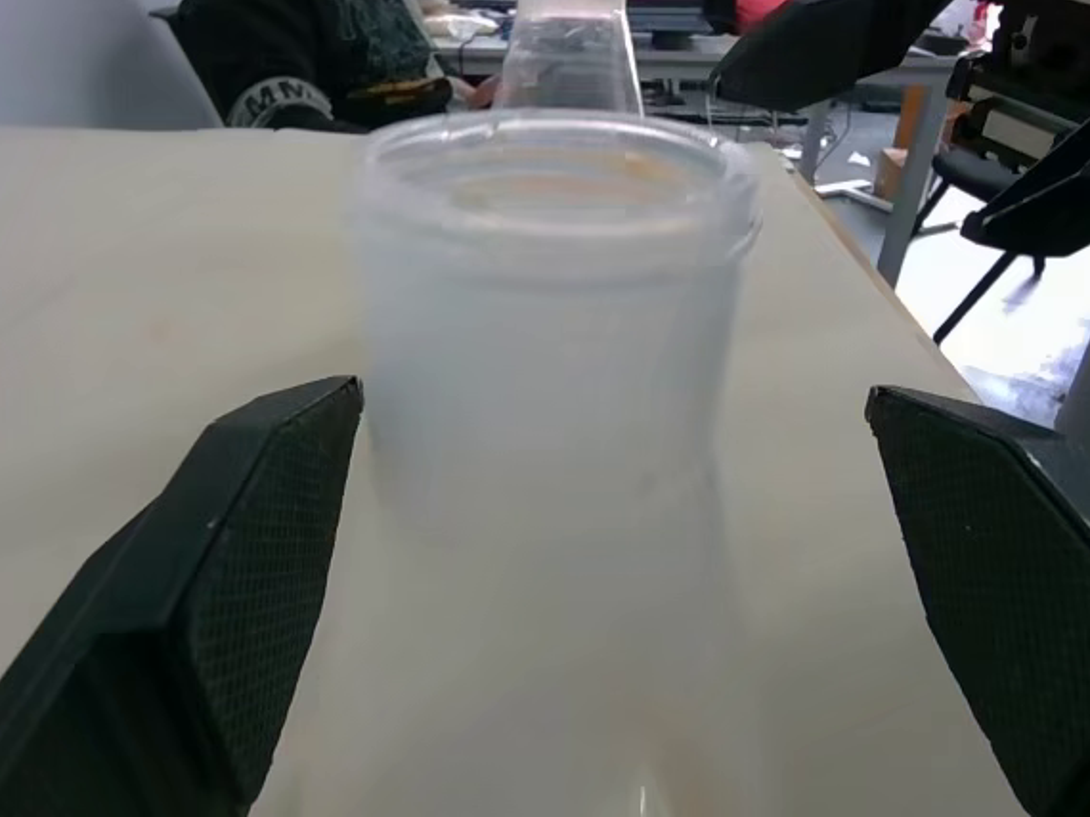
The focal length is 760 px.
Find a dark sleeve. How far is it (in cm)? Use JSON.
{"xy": [247, 31], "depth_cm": 86.0}
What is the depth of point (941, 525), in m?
0.082
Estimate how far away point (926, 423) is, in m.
0.088
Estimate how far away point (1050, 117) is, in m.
0.199
